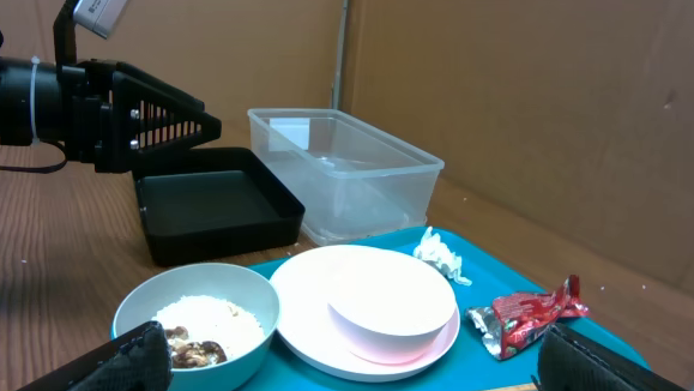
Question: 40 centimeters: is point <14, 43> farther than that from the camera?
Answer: yep

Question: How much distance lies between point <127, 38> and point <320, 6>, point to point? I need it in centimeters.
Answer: 47.9

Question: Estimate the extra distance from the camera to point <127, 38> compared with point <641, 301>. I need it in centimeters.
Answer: 34.1

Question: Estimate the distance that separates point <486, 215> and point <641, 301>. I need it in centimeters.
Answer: 24.6

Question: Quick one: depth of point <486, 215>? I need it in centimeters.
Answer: 65.7

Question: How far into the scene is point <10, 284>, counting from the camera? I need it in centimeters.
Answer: 36.1

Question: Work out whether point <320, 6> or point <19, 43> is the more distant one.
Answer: point <320, 6>

